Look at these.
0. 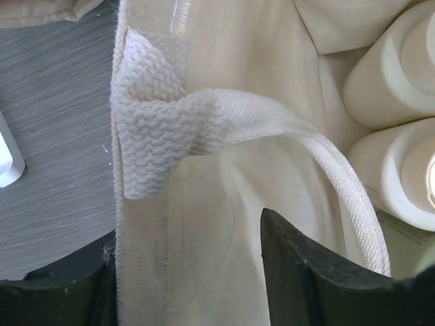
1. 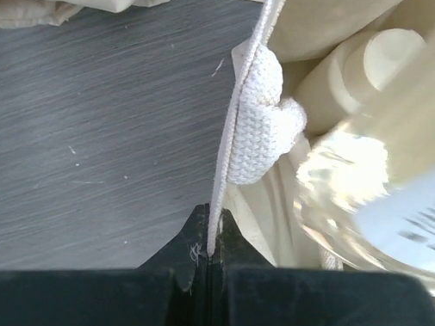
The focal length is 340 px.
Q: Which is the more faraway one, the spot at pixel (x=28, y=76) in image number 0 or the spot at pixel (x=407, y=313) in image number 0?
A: the spot at pixel (x=28, y=76) in image number 0
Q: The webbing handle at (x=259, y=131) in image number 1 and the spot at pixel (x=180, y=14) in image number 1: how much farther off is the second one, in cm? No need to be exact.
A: 27 centimeters
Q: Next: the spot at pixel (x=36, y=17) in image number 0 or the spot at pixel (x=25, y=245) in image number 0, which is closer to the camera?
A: the spot at pixel (x=36, y=17) in image number 0
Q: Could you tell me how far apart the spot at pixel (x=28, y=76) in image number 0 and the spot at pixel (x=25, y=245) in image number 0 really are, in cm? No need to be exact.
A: 20 centimeters
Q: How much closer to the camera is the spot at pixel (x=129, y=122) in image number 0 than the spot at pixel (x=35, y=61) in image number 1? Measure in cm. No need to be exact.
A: 29 centimeters
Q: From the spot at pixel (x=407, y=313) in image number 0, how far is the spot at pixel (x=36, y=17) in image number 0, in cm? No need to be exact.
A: 27 centimeters
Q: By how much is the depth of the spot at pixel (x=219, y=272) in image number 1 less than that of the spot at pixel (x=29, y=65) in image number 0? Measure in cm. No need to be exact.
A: 30 centimeters
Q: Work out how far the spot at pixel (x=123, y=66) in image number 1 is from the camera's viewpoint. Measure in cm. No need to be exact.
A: 38 centimeters
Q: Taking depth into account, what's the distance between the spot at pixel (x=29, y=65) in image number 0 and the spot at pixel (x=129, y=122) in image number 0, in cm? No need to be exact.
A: 37 centimeters
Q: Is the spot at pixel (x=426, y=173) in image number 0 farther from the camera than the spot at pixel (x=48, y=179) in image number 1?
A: no
